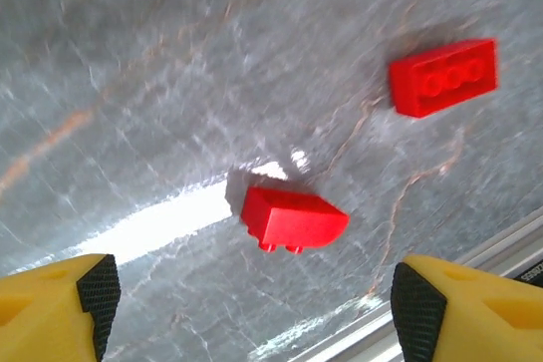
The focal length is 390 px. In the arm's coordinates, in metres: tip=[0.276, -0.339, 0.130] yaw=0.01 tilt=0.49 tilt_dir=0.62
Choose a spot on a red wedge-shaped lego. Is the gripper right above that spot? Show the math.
Red wedge-shaped lego: at (293, 217)
Going straight down, the gripper lands at: (167, 161)
Gap right in the image: about 0.055 m
Gap up in the image: about -0.028 m
Image right, in the arm's axes = (cos(yaw), sin(yaw)) = (cos(0.01), sin(0.01)) = (1.000, 0.010)
Image up, in the arm's axes = (-sin(yaw), cos(yaw)) = (-0.010, 1.000)
Move = gap right * image right + gap up * image up = 0.055 * (1.000, 0.010) + (-0.028) * (-0.010, 1.000) = (0.055, -0.027) m
Target = tip + move = (0.276, -0.339) + (0.055, -0.027) = (0.331, -0.366) m
Length of the move = sqrt(0.055^2 + (-0.027)^2) = 0.061 m
Lined up (within 0.02 m)? 0.061 >= 0.02, so no
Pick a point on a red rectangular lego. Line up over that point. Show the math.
Red rectangular lego: at (443, 76)
Going straight down, the gripper lands at: (167, 161)
Gap right in the image: about 0.154 m
Gap up in the image: about 0.037 m
Image right, in the arm's axes = (cos(yaw), sin(yaw)) = (cos(0.01), sin(0.01)) = (1.000, 0.010)
Image up, in the arm's axes = (-sin(yaw), cos(yaw)) = (-0.010, 1.000)
Move = gap right * image right + gap up * image up = 0.154 * (1.000, 0.010) + 0.037 * (-0.010, 1.000) = (0.154, 0.039) m
Target = tip + move = (0.276, -0.339) + (0.154, 0.039) = (0.430, -0.300) m
Length of the move = sqrt(0.154^2 + 0.039^2) = 0.159 m
Lined up before the move (within 0.02 m)? 0.159 >= 0.02, so no
